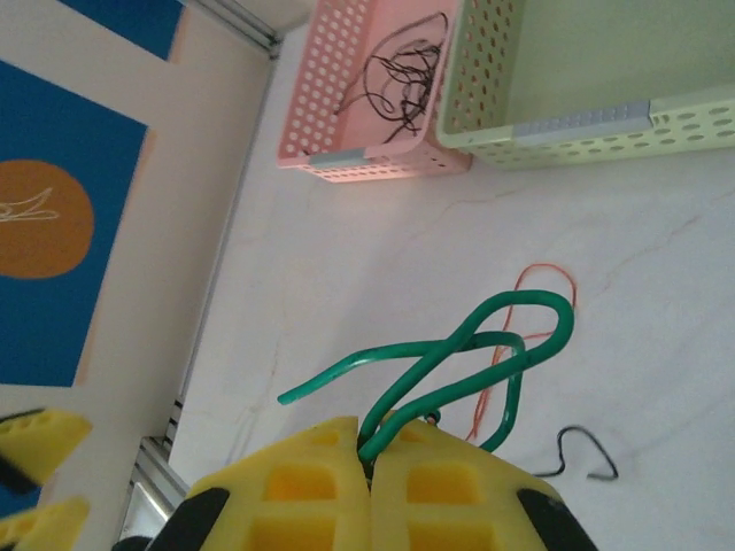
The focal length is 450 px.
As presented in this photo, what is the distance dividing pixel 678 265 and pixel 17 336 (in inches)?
29.70

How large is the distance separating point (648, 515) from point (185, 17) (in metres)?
0.85

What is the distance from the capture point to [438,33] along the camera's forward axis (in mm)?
476

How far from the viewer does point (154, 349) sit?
73.9cm

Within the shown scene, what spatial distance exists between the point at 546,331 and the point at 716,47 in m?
0.22

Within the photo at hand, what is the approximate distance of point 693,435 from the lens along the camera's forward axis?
26.1 centimetres

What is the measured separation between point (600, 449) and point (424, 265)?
0.678ft

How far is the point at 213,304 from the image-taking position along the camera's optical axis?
68.7 centimetres

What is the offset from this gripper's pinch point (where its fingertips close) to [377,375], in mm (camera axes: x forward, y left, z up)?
(341, -10, -63)

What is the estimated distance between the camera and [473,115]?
1.194 ft

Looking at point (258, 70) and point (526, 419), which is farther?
point (258, 70)

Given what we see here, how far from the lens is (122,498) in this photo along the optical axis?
0.73m

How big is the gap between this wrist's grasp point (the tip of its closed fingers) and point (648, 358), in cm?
26.3

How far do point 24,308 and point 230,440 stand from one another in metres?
0.34

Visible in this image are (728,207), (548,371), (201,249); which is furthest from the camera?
(201,249)

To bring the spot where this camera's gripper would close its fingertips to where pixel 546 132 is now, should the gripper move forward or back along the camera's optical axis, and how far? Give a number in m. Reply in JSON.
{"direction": "forward", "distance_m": 0.185}

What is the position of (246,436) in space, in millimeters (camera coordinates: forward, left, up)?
(556, 147, -199)

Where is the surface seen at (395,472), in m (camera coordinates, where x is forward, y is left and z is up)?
(0.069, -0.005, -0.030)

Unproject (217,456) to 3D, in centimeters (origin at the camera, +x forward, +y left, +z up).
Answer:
(58.9, 19.4, -23.7)

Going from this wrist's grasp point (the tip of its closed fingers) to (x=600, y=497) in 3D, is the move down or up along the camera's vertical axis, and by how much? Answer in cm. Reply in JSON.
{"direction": "down", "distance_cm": 10.8}

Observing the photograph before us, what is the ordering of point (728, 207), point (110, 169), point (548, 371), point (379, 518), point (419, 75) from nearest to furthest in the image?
1. point (379, 518)
2. point (728, 207)
3. point (548, 371)
4. point (419, 75)
5. point (110, 169)

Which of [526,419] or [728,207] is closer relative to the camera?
[728,207]

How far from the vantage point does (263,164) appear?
0.68 meters

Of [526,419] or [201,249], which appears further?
[201,249]

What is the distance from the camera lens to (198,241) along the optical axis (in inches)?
30.38

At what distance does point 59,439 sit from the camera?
1.100 feet

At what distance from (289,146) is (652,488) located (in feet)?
1.45
